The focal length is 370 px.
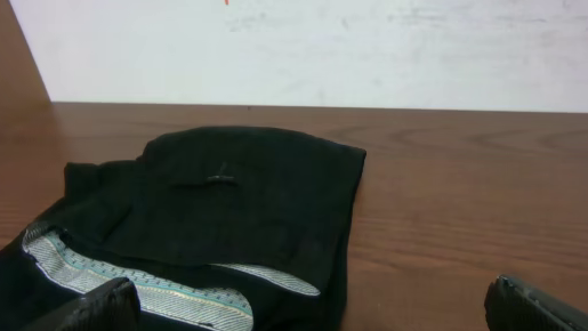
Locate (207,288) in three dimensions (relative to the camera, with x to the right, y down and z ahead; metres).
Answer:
(-0.059, 0.084, 0.257)

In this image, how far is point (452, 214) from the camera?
36.7 centimetres

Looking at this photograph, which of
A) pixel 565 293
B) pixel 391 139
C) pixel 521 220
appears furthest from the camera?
pixel 391 139

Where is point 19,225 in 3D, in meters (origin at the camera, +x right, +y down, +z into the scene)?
(-0.278, 0.061, 0.391)

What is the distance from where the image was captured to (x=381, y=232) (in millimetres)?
352

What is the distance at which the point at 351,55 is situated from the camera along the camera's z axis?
56.4 cm

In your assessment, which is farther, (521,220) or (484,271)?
(521,220)

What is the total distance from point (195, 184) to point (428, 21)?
0.40 meters

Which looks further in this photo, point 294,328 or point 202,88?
point 202,88

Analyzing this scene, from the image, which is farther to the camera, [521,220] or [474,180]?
[474,180]

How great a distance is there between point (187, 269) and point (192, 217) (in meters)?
0.06

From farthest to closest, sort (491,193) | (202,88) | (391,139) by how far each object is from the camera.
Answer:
(202,88), (391,139), (491,193)

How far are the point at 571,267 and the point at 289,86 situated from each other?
44.7 cm

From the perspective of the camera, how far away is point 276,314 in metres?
0.24

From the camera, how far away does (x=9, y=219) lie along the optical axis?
399 millimetres

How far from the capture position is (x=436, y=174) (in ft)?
1.41

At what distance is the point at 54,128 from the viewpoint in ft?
1.95

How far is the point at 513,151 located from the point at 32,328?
0.52m

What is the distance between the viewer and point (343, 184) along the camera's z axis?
1.231 feet

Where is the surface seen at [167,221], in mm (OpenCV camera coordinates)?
(-105, 47, 315)

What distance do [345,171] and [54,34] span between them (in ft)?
1.83

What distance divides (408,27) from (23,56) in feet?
2.08

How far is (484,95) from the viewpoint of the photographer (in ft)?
1.84
